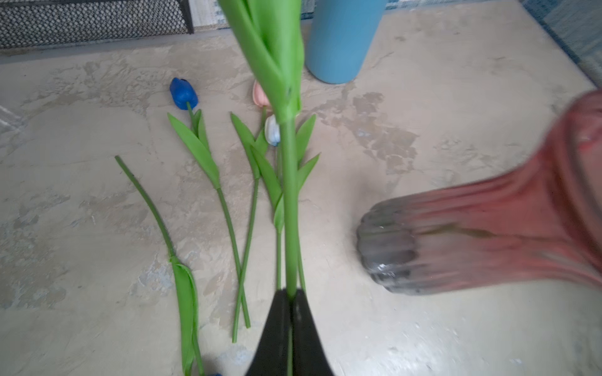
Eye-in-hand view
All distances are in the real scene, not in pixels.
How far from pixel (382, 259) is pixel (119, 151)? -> approximately 35.8 cm
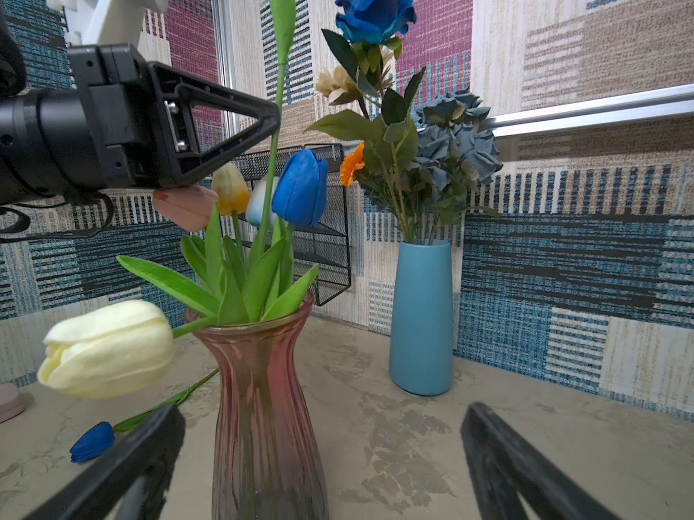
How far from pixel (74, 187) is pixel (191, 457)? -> approximately 32.8 cm
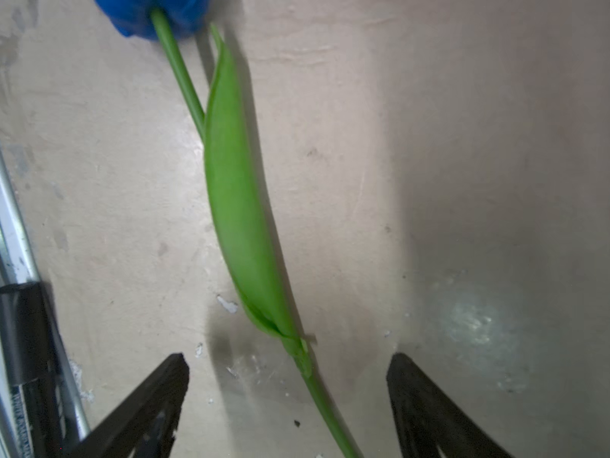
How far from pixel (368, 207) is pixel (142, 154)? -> approximately 9.1 cm
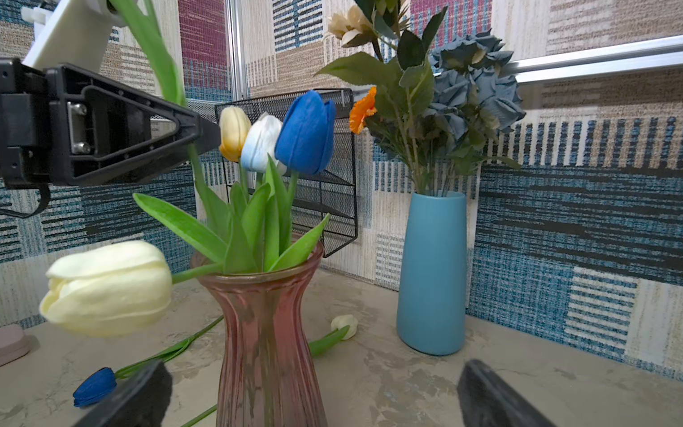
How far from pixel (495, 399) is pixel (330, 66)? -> approximately 31.8 cm
